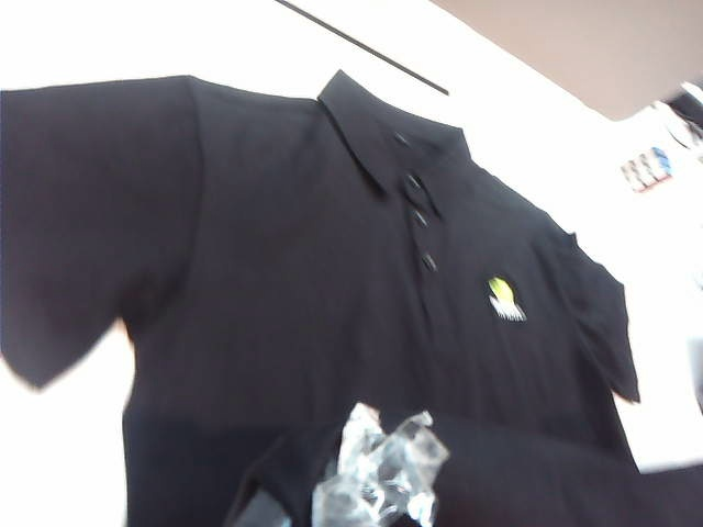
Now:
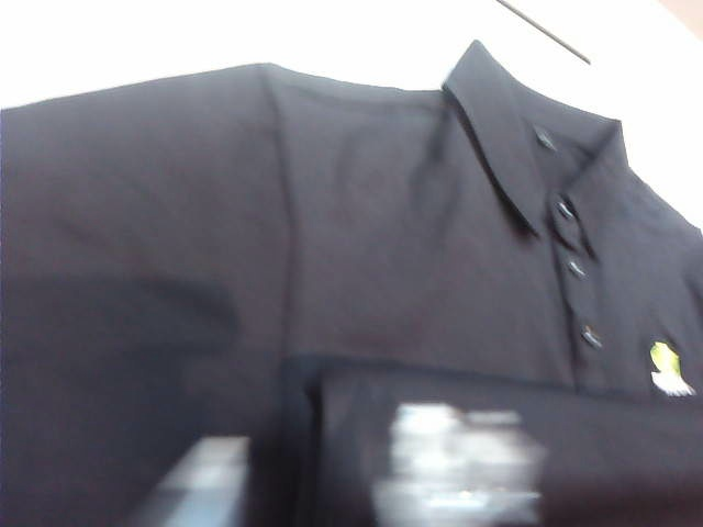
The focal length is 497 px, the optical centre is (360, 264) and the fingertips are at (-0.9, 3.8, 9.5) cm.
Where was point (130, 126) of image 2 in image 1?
[95, 109]
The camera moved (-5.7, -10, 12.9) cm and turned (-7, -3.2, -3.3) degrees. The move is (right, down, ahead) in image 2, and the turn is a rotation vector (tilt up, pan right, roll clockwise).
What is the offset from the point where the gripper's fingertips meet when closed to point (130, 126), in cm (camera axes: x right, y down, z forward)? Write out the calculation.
Same point in image 1: (95, 109)
Lens distortion: small
Corrected for the turn = (95, 109) rotated by (7, 3.2, 3.3) degrees = (129, 30)
Shift in y = 30 - 126 = -96 px
Pixels from centre = 30 - 264 = -234 px
Depth = (focal length * move down - pixels from centre * move ahead) / shift = (497 * (-10) - (-234) * 12.9) / (-96) = (-4970 - (-3018.6)) / (-96) = -1951.4 / (-96) = 20.3 cm
Right of the camera = (x - centre x) * depth / focal length = (130 - 360) * 20.3 / 497 = -9.4 cm
Down from the camera = (y - centre y) * depth / focal length = (126 - 264) * 20.3 / 497 = -5.6 cm
From the fingertips = (right, down, depth) - fingertips = (-9.4, -5.6, 20.3) - (-0.9, 3.8, 9.5) = (-8.5, -9.4, 10.8) cm
Between the fingers? no
